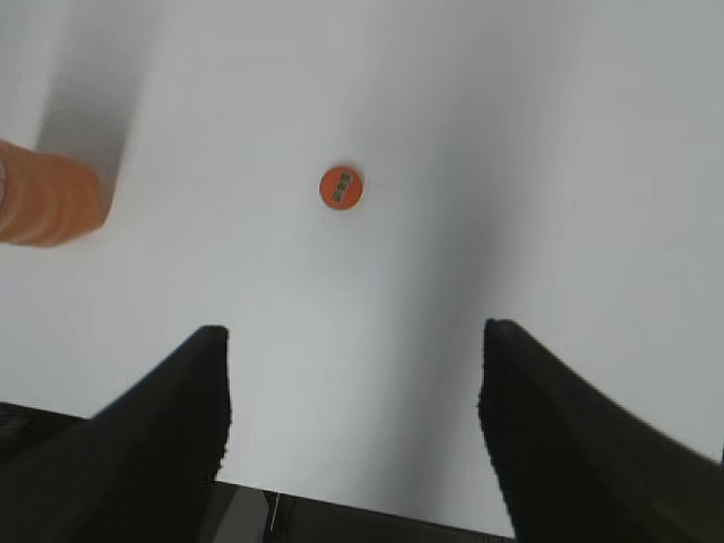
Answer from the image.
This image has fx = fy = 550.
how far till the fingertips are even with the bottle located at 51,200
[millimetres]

Counting only the direction the gripper points, the bottle located at 51,200 is ahead of the jaw tips by 204 millimetres.

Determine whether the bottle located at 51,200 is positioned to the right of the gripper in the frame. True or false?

False.

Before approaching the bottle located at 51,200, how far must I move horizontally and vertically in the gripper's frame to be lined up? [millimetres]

The alignment correction needed for the bottle located at 51,200 in the gripper's frame is 170 millimetres left and 31 millimetres down.

